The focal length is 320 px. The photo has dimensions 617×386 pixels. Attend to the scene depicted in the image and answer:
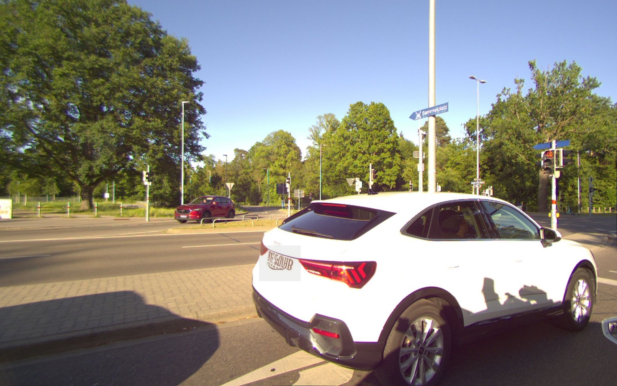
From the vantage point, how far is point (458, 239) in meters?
2.78

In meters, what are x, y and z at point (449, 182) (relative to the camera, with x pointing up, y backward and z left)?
(2.35, -62.81, -27.49)

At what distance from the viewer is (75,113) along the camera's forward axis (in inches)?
1307

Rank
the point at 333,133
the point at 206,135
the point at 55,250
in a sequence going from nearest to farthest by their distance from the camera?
the point at 55,250 → the point at 206,135 → the point at 333,133

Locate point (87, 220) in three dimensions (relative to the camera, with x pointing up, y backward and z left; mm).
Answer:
(-1371, -17856, 12599)

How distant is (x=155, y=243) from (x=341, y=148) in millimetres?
59749

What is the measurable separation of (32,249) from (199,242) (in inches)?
158

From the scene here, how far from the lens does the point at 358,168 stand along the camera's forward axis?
61769 mm

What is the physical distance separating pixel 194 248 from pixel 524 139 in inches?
1864

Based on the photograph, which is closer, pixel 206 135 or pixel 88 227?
pixel 88 227

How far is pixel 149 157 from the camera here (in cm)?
2615

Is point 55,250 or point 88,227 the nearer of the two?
point 55,250

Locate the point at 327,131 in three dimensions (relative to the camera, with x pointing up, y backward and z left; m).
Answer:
(15.25, -79.18, -4.26)

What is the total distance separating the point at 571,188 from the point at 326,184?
1849 inches

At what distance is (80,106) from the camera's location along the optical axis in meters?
29.7

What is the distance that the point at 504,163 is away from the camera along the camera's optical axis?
51.7 metres

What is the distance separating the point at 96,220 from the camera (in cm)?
1812

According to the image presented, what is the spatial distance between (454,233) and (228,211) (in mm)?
18916

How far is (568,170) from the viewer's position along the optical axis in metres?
46.4

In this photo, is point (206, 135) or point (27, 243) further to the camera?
point (206, 135)

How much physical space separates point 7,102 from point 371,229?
34.9 metres

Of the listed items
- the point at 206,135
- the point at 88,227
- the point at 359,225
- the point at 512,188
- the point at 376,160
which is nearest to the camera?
the point at 359,225

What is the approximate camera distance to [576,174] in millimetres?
53580
